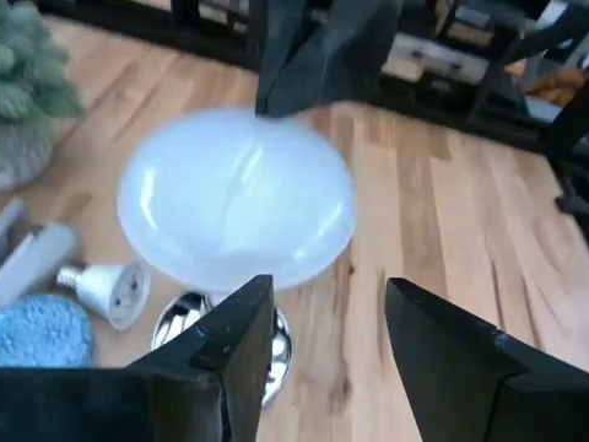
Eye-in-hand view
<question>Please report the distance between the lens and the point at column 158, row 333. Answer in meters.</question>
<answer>roughly 0.274 meters</answer>
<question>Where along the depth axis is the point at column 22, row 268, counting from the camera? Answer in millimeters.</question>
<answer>roughly 255 millimeters</answer>
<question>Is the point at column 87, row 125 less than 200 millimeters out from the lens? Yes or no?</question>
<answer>no</answer>
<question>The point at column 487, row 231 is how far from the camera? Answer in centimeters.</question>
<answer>roughly 43.2 centimeters</answer>
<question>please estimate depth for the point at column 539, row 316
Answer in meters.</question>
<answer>roughly 0.371 meters</answer>
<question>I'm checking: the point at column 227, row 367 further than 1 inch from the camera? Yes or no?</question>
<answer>yes</answer>
